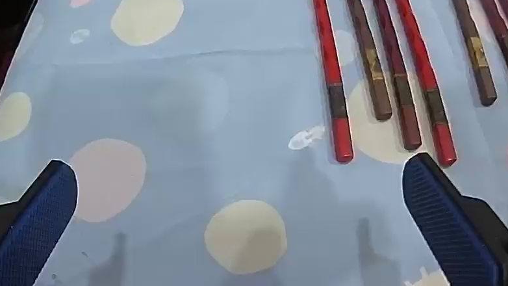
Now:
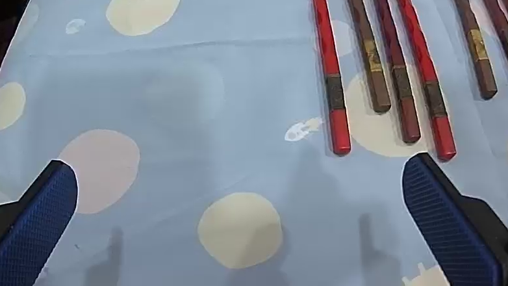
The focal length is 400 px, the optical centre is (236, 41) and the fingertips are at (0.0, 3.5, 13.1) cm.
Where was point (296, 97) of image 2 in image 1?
[299, 106]
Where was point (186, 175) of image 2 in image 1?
[190, 183]
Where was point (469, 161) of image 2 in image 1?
[469, 167]
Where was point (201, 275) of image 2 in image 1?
[200, 279]
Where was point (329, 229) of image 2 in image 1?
[329, 233]
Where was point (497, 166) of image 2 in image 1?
[498, 172]
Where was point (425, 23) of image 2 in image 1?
[425, 31]
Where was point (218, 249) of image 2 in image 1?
[223, 255]
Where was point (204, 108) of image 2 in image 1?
[208, 117]
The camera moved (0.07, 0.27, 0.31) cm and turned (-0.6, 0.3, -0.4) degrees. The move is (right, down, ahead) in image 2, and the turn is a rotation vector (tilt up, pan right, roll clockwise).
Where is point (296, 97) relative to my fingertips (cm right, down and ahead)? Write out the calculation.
Match in image 1: (299, 106)
Lens distortion: small
Corrected for the turn = (299, 106) rotated by (0.6, -0.3, 0.4) degrees = (296, 102)
Parallax in y = 102 - 97 = 5 px, too small to triangulate
Depth ~ 19.2 cm
Right of the camera = (x - centre x) * depth / focal length = (296 - 236) * 19.2 / 400 = 2.9 cm
Down from the camera = (y - centre y) * depth / focal length = (97 - 41) * 19.2 / 400 = 2.7 cm
From the fingertips = (right, down, depth) - fingertips = (2.9, 2.7, 19.2) - (0.0, 3.5, 13.1) = (2.9, -0.8, 6.1) cm
Between the fingers? no
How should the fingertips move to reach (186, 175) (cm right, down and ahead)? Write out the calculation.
Match in image 1: (190, 183)
Lens distortion: small
Corrected for the turn = (190, 183) rotated by (0.6, -0.3, 0.4) degrees = (187, 178)
Parallax in y = 178 - 175 = 3 px, too small to triangulate
Depth ~ 17.6 cm
Right of the camera ~ -2.3 cm
Down from the camera ~ 6.1 cm
From the fingertips = (right, down, depth) - fingertips = (-2.3, 6.1, 17.6) - (0.0, 3.5, 13.1) = (-2.3, 2.6, 4.5) cm
Between the fingers? no
